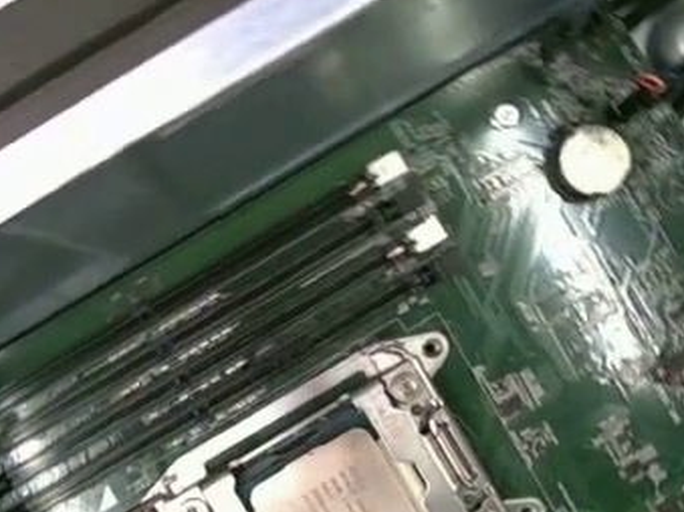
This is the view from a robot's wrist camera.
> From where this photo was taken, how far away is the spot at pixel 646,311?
23.9 cm
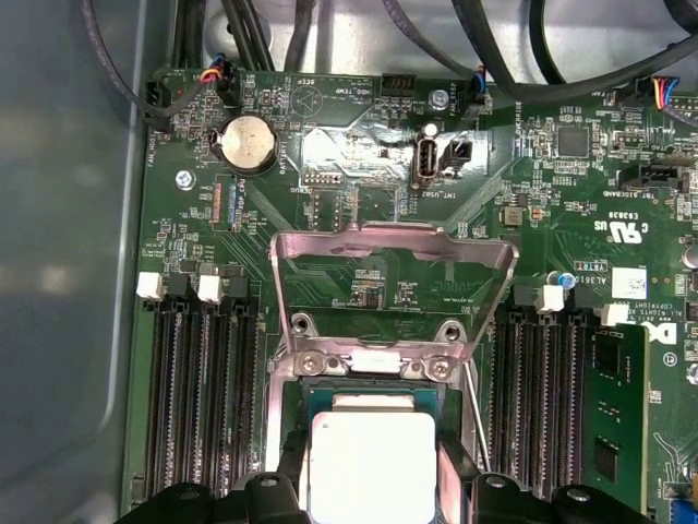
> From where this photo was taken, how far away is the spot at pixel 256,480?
10.3 cm
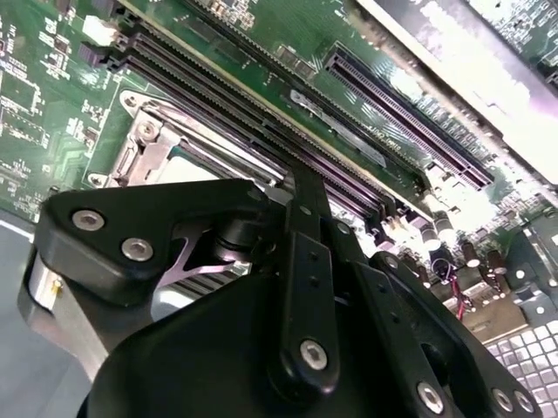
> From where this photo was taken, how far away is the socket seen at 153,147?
16.0 cm
